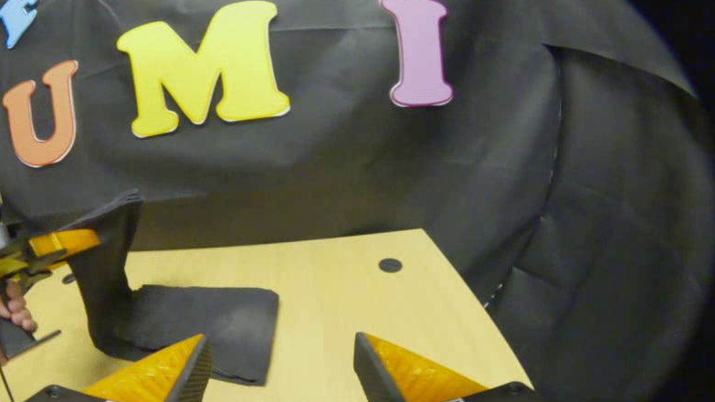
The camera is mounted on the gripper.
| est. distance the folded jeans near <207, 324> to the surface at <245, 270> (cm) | 19.2 |
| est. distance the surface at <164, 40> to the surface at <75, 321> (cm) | 71.9 |
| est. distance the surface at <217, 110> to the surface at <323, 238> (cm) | 43.4 |
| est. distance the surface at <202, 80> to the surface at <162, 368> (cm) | 56.8 |
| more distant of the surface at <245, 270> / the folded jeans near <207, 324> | surface at <245, 270> |
